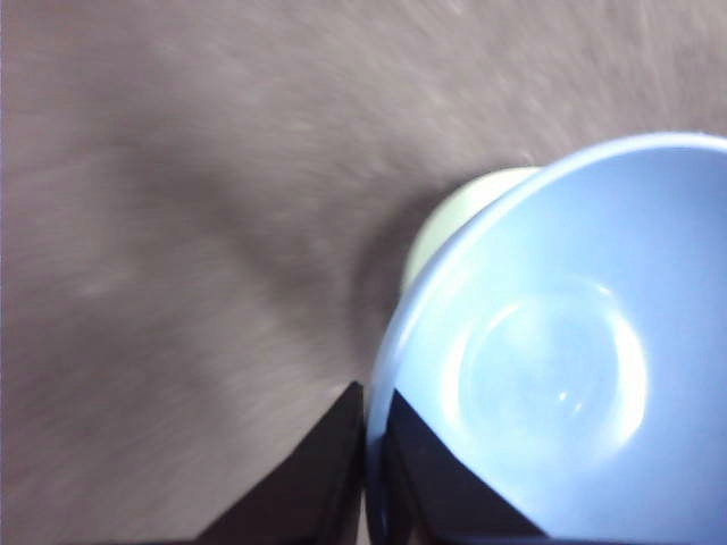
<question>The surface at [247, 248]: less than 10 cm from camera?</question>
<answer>no</answer>
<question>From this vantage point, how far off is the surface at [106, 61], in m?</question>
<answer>about 0.330 m</answer>
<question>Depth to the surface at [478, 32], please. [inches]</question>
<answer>about 15.8 in</answer>
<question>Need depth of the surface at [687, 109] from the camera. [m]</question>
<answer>about 0.420 m</answer>
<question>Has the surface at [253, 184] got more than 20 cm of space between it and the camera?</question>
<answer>yes</answer>
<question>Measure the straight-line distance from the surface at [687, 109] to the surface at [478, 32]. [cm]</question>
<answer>about 18.3 cm</answer>
